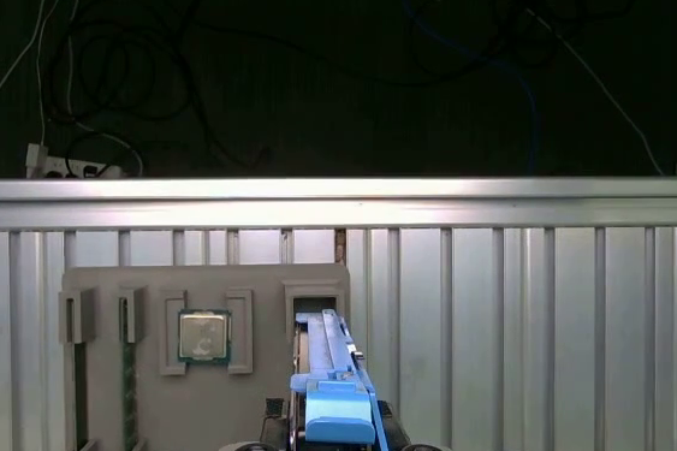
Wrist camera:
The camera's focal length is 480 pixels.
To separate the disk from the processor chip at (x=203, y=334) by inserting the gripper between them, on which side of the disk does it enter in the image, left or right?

Left.

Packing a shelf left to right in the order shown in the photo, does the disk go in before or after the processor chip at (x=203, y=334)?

After.

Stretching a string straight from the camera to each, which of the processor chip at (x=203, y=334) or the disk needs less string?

The disk.

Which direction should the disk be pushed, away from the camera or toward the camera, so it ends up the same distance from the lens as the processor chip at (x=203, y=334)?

Away from the camera.

